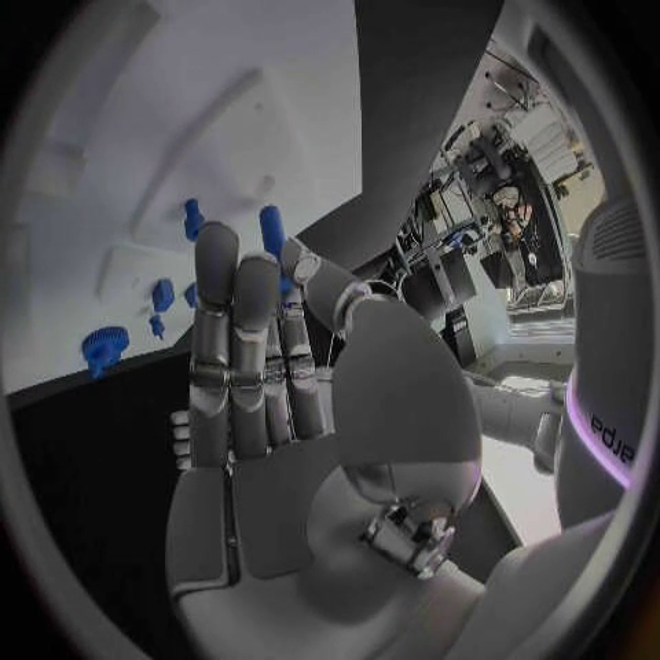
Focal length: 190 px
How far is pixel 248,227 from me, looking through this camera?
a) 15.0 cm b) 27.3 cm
a
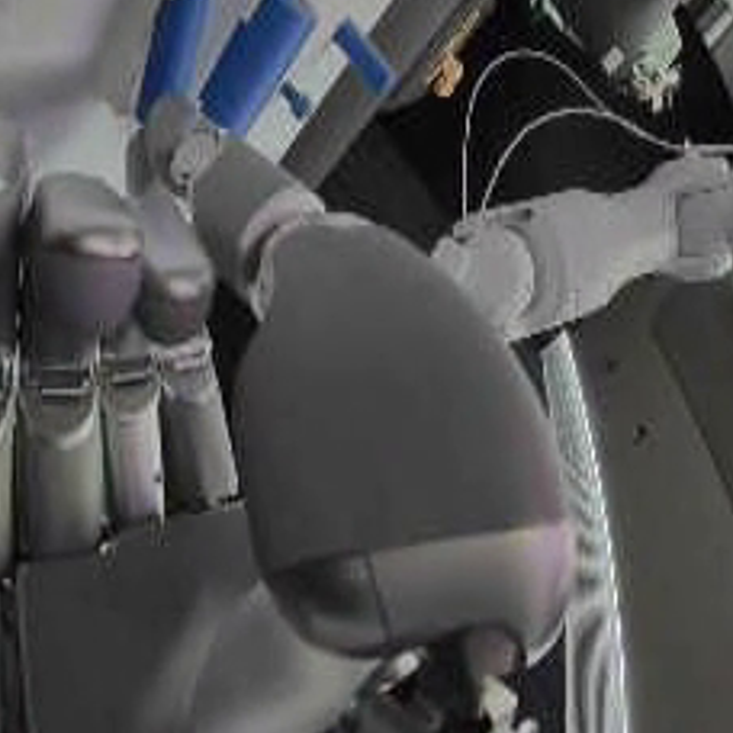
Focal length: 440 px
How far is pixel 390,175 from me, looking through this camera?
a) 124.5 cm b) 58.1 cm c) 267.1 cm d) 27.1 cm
c
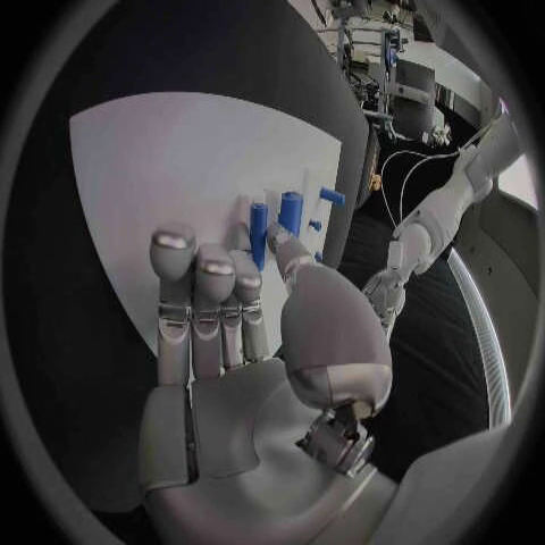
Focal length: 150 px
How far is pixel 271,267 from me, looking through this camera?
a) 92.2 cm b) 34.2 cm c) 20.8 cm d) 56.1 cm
c
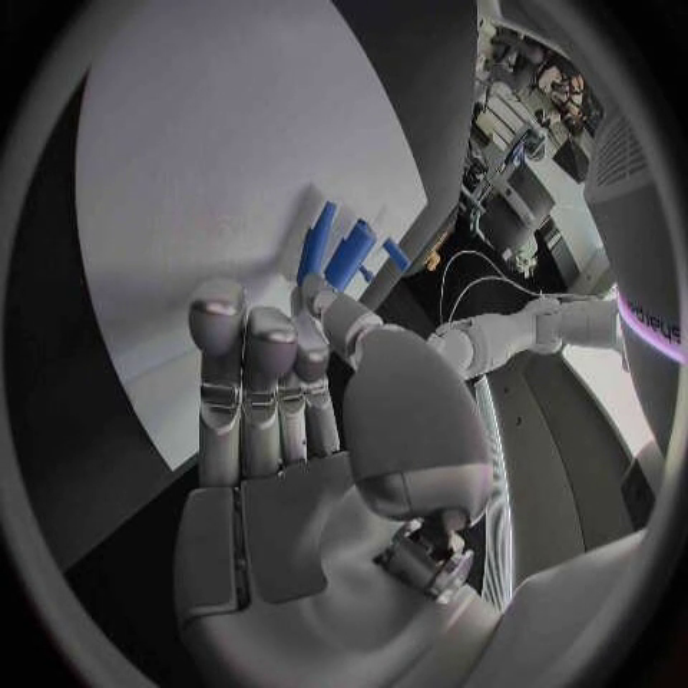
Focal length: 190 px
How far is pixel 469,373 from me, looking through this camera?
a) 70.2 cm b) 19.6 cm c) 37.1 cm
c
